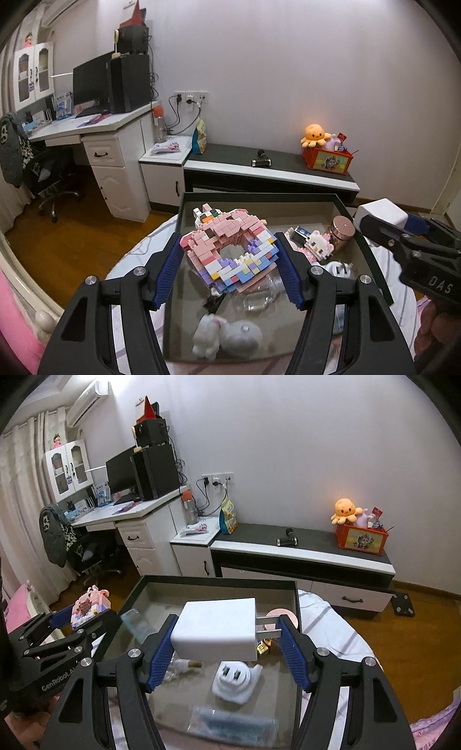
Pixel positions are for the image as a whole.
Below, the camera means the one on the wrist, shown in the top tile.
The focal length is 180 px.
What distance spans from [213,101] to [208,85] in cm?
12.5

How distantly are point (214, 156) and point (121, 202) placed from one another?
2.278ft

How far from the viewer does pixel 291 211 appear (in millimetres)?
298

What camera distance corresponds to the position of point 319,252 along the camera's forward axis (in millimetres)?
213

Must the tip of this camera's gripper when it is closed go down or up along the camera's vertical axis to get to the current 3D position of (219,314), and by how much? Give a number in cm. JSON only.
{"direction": "down", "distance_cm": 11.6}

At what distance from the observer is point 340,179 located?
102.5 centimetres

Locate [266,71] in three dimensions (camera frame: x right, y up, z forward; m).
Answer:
(0.259, 0.767, 0.949)

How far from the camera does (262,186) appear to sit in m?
1.043

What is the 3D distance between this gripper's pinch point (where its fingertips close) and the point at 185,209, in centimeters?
15.6

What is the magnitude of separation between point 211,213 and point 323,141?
1120mm

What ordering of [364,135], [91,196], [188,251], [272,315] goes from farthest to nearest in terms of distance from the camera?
[91,196] > [364,135] > [272,315] > [188,251]

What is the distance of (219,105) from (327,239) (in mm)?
1137

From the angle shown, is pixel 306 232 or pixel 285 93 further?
pixel 285 93

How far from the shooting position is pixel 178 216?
23.2cm

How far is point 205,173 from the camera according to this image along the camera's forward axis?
1.044m

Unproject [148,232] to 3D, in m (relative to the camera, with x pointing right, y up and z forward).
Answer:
(-0.530, -0.293, 1.106)

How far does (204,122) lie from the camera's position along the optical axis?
1.214m

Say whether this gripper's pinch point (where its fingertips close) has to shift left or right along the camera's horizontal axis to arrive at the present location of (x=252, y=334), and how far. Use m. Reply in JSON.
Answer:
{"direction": "right", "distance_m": 0.026}

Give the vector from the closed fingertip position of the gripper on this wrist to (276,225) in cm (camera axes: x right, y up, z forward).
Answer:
(8.9, -2.7, 17.0)

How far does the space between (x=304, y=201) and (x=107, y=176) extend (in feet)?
3.539

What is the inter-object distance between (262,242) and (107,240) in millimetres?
1277

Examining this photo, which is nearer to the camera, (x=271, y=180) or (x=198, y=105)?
(x=271, y=180)

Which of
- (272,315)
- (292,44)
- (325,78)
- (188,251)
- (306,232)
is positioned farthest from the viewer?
(325,78)

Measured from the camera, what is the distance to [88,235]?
998 millimetres

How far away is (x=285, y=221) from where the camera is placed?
0.995 feet

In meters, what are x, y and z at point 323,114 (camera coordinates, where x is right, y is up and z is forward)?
(0.700, 0.546, 1.057)
